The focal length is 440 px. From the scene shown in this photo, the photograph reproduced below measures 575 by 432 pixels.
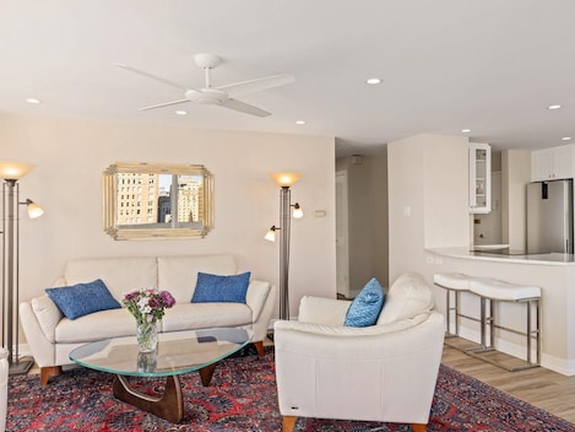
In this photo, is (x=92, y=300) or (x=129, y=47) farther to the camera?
(x=92, y=300)

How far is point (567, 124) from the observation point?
15.9ft

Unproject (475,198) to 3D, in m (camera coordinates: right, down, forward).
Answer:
(2.53, -0.24, 5.78)

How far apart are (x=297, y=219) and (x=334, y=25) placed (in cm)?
334

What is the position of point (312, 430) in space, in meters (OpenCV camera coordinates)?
(0.16, 1.34, 2.72)

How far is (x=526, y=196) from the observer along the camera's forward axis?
22.1 ft

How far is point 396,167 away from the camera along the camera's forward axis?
5.97 m

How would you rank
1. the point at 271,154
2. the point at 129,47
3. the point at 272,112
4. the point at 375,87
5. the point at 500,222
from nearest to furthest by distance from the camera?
the point at 129,47, the point at 375,87, the point at 272,112, the point at 271,154, the point at 500,222

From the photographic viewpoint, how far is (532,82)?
3.38 metres

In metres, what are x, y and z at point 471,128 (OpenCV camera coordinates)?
(2.17, -1.03, 5.07)

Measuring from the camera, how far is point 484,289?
13.2 feet

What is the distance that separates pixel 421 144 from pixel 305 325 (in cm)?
366

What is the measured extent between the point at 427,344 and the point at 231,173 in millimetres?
3477

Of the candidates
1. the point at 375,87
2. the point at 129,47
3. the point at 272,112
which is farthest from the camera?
the point at 272,112

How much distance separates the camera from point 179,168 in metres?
5.07

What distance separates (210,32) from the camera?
8.26 feet

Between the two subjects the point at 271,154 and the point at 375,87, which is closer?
the point at 375,87

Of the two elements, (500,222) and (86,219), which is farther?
(500,222)

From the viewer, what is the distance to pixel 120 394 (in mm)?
3201

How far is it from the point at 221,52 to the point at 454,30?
4.60 ft

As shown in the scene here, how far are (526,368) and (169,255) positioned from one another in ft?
12.3

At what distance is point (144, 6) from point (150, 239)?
3.15 meters

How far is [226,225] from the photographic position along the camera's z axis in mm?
5260
